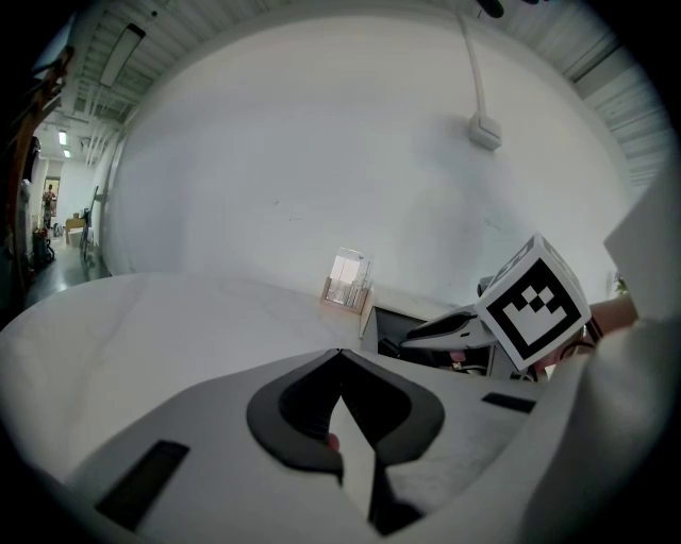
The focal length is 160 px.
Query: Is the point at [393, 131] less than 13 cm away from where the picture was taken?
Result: No.
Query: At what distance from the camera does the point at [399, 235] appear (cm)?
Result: 36.5 cm.
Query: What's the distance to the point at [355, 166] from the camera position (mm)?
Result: 354 mm.
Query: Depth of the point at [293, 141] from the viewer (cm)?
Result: 36.4 cm.
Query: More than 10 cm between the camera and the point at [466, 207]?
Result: Yes.
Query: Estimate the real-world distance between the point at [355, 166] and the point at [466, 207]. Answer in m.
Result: 0.295 m.
